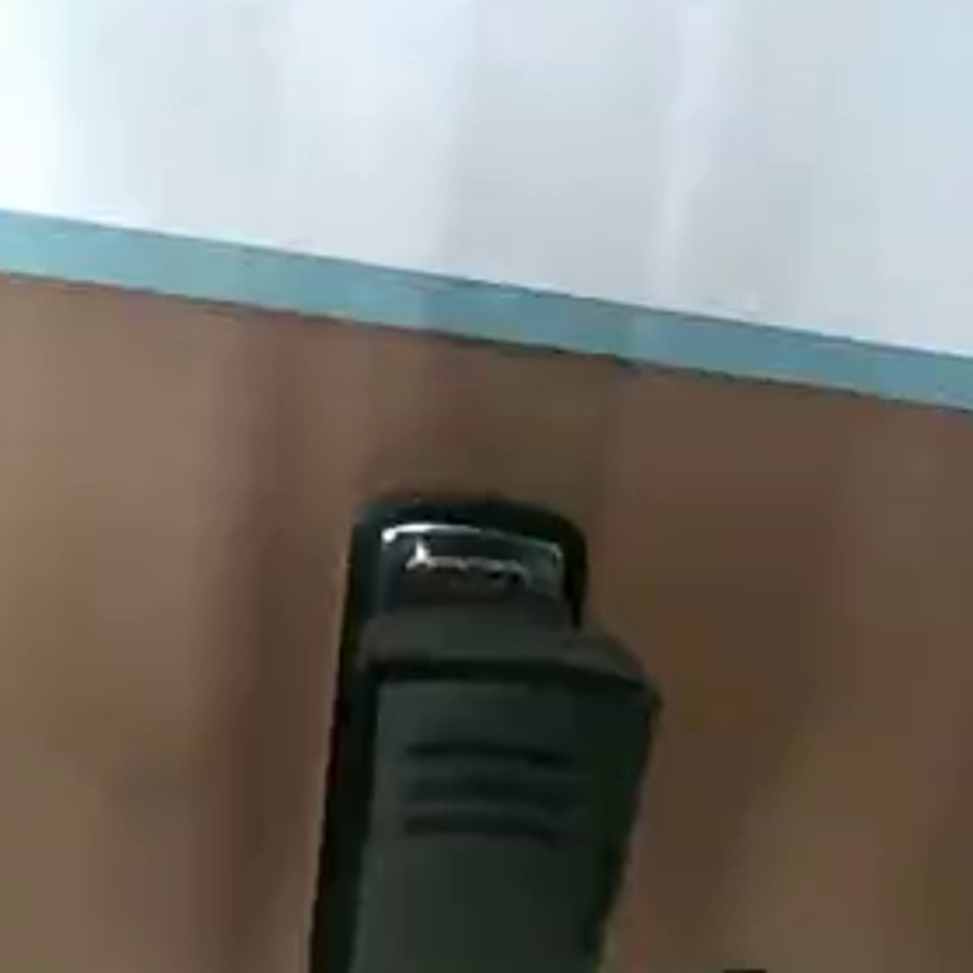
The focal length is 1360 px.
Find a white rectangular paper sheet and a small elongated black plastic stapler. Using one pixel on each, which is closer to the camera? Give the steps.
White rectangular paper sheet: at (708, 5), depth ~ 21.0 cm
Small elongated black plastic stapler: at (463, 936), depth ~ 15.5 cm
Depths: 15.5 < 21.0
Answer: small elongated black plastic stapler
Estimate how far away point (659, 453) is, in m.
0.224
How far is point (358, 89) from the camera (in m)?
0.210
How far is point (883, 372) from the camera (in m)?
0.222
